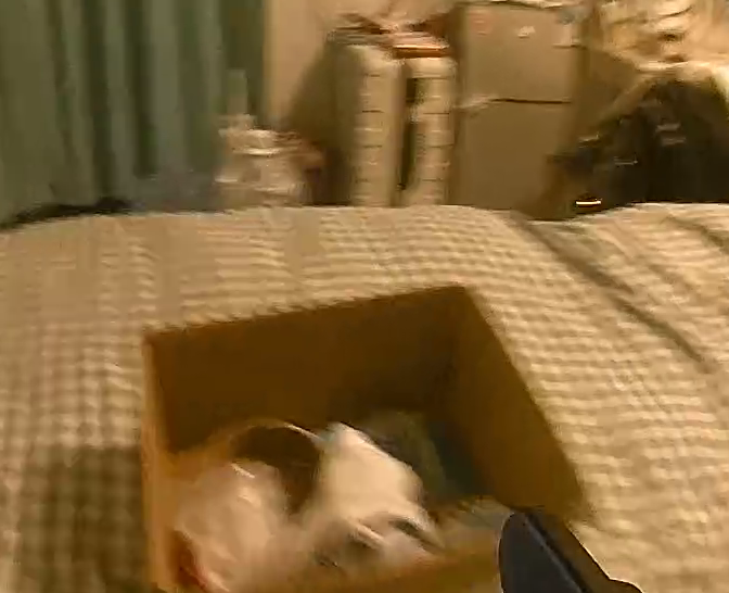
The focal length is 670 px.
Operator: From the spot at pixel (529, 542), how far is the spot at pixel (263, 122), in feet?
Robot: about 7.4 feet
Operator: i need the depth for the spot at pixel (263, 122)
(Unit: feet)
Robot: about 7.3 feet
Operator: What is the depth separation between the spot at pixel (529, 542) and the spot at pixel (477, 193), the farther of the two, in feet?
Robot: about 6.5 feet
